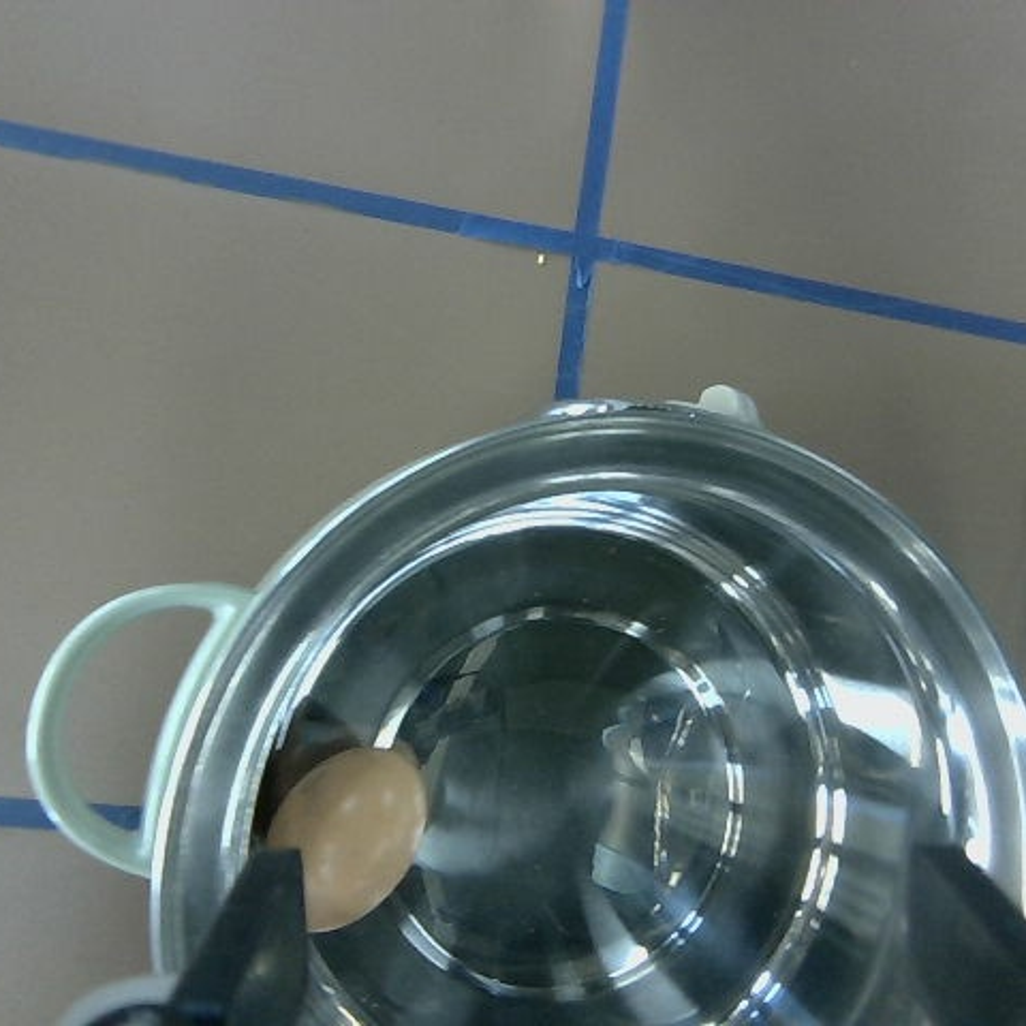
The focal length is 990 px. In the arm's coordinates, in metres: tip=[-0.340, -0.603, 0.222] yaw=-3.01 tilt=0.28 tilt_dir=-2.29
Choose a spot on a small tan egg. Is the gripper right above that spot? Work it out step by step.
Small tan egg: pixel (353, 817)
Where the gripper would land: (445, 725)
Offset right in the image ≈ -0.033 m
Offset up in the image ≈ -0.021 m
Image right, in the arm's axes = (cos(yaw), sin(yaw)) = (cos(-3.01), sin(-3.01)) = (-0.991, -0.131)
Image up, in the arm's axes = (-sin(yaw), cos(yaw)) = (0.131, -0.991)
Move = offset right * image right + offset up * image up = -0.033 * (-0.991, -0.131) + (-0.021) * (0.131, -0.991) = (0.030, 0.025) m
Goal = tip + move = (-0.340, -0.603) + (0.030, 0.025) = (-0.310, -0.578) m
Length of the move = sqrt(0.030^2 + 0.025^2) = 0.039 m
Lined up (within 0.02 m)? 0.039 >= 0.02, so no
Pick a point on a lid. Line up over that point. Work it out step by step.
Lid: pixel (680, 674)
Where the gripper would land: (445, 725)
Offset right in the image ≈ 0.085 m
Offset up in the image ≈ 0.016 m
Image right, in the arm's axes = (cos(yaw), sin(yaw)) = (cos(-3.01), sin(-3.01)) = (-0.991, -0.131)
Image up, in the arm's axes = (-sin(yaw), cos(yaw)) = (0.131, -0.991)
Move = offset right * image right + offset up * image up = 0.085 * (-0.991, -0.131) + 0.016 * (0.131, -0.991) = (-0.082, -0.027) m
Goal = tip + move = (-0.340, -0.603) + (-0.082, -0.027) = (-0.422, -0.630) m
Length of the move = sqrt((-0.082)^2 + (-0.027)^2) = 0.086 m
Lined up to begin with (within 0.02 m)? 0.086 >= 0.02, so no
